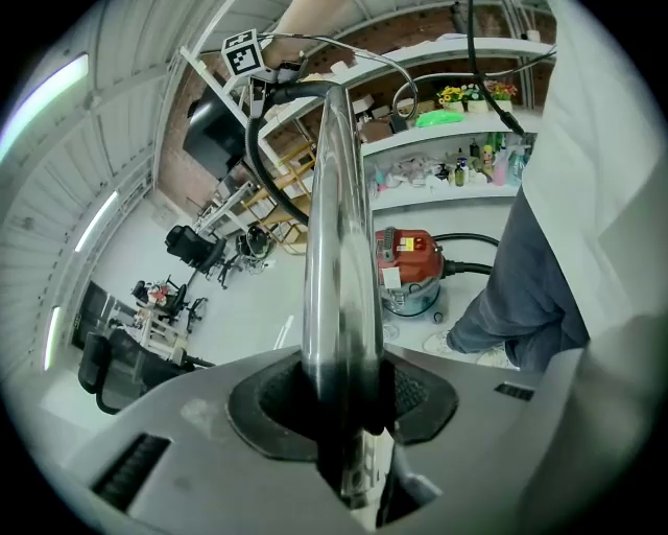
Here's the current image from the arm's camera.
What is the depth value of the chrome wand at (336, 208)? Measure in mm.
95 millimeters
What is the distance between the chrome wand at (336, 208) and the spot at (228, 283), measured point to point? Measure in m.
2.582 meters
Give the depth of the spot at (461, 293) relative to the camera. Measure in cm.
69.4 centimeters
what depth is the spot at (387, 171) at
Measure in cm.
116.3 centimeters
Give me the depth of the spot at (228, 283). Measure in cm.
207.0 centimeters
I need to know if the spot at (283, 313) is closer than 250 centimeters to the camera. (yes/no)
yes
